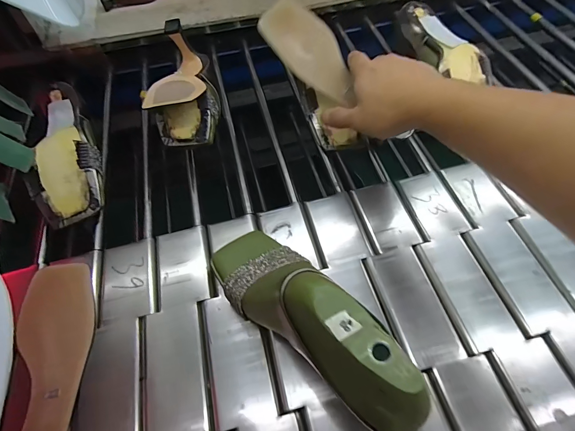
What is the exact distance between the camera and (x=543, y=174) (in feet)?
0.70

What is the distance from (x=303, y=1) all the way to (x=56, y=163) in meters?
0.52

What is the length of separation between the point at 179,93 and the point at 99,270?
0.775 feet

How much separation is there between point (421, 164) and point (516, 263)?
169 mm

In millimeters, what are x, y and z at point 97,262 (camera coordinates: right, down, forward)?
(-227, 56, 393)

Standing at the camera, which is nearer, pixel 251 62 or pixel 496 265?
pixel 496 265

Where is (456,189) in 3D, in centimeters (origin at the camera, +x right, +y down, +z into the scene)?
(22.3, -3.5, 43.3)

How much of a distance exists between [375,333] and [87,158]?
392 millimetres

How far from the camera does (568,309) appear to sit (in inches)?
13.48

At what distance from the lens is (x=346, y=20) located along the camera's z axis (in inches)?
27.49

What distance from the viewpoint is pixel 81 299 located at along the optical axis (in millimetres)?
367

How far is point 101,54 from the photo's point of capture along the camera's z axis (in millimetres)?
579

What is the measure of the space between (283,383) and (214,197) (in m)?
0.52

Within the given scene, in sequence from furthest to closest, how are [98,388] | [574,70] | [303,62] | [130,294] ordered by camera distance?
[574,70] > [303,62] > [130,294] > [98,388]

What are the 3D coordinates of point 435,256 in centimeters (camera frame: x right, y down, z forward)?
(17.4, 4.8, 38.5)

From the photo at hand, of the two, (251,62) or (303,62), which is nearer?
(303,62)

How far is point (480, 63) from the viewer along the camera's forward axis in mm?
494

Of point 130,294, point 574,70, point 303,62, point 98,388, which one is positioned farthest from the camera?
point 574,70

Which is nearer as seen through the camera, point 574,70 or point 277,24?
point 277,24

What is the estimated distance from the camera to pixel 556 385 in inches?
12.14

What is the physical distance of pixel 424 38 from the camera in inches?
21.06

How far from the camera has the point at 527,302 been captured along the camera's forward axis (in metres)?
0.35

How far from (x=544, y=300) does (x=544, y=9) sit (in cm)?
64.0
